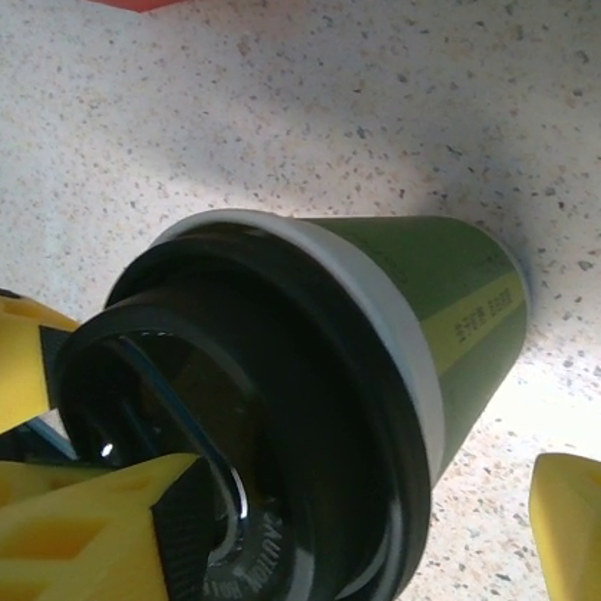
Operator: If the cup at (451, 289) tows the lid at (228, 423) behind it, which way is the pair heading in the image, left or right?
Robot: Right.
Operator: If this photo were rotated 90 degrees clockwise, would the cup at (451, 289) be above or below the lid at (228, 423)?
Robot: Below.
